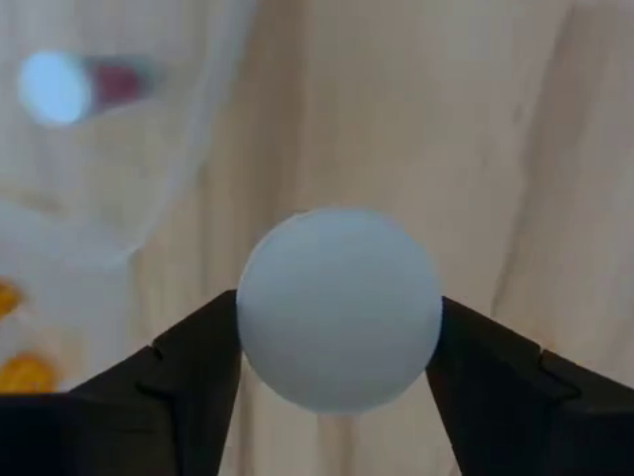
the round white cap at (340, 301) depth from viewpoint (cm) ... 9.0
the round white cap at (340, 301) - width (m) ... 0.043
